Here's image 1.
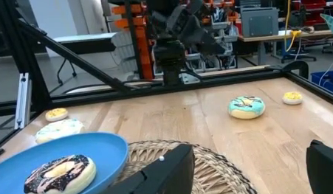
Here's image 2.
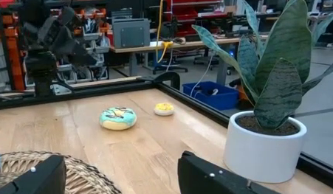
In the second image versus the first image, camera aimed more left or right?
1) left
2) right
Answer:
2)
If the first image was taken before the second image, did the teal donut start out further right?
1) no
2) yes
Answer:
2)
